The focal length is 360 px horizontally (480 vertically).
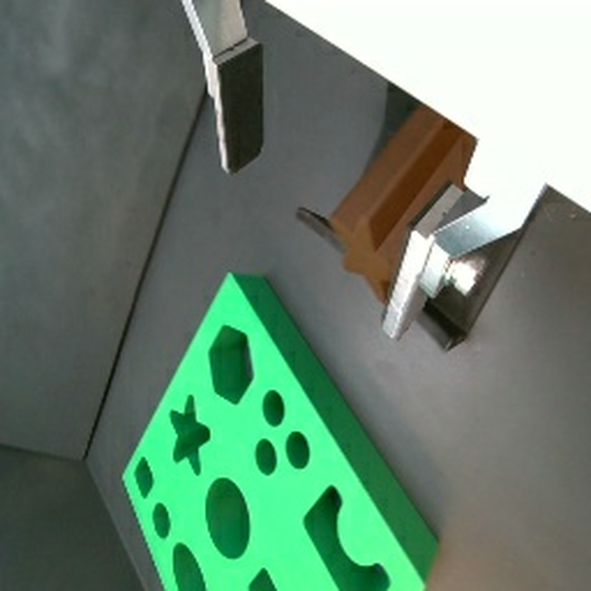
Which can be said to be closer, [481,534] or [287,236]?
[481,534]

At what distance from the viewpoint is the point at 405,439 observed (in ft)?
0.936

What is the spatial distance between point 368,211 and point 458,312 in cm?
11.0

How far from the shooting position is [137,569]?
18.12 inches

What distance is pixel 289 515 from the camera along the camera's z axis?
28.3 cm

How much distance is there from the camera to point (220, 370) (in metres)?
0.341

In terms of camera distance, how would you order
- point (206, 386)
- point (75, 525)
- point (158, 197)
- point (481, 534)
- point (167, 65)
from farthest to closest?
point (75, 525) → point (158, 197) → point (167, 65) → point (206, 386) → point (481, 534)

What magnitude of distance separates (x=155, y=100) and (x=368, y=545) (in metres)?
0.384

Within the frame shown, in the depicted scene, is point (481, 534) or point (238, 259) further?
point (238, 259)

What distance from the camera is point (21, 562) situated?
16.52 inches

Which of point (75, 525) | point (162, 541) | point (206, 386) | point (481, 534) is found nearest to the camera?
point (481, 534)

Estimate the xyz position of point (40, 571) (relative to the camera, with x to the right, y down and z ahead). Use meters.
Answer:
(-0.291, 0.241, 0.421)

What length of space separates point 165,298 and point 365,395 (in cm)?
26.3

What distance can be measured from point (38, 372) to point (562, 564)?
1.836 feet

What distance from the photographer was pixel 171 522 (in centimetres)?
35.5

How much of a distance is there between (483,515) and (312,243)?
20.8 centimetres

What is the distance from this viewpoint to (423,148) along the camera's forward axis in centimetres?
20.9

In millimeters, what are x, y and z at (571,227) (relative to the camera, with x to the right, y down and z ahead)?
(183, -34, 231)

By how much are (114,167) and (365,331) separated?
1.029 feet

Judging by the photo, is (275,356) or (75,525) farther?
(75,525)

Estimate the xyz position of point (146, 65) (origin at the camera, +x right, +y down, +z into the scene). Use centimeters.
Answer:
(-15.1, -18.6, 38.3)

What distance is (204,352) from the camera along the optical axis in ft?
1.100

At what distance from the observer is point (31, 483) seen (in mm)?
476
